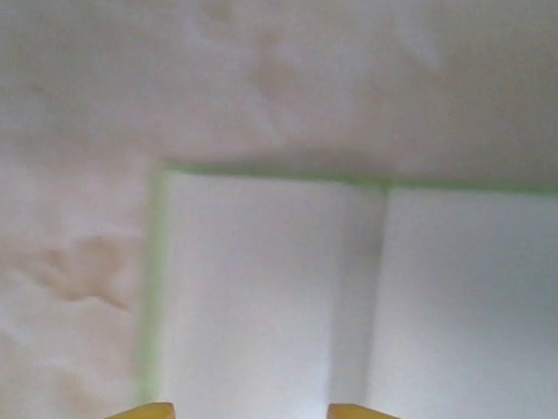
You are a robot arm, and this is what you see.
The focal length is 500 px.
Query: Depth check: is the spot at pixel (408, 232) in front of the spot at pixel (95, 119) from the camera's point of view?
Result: yes
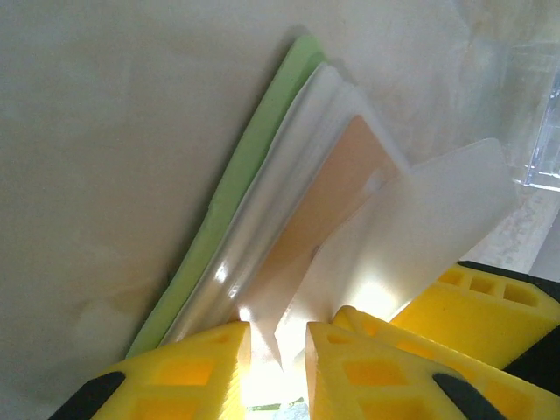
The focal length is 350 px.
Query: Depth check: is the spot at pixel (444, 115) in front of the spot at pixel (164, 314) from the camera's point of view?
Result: no
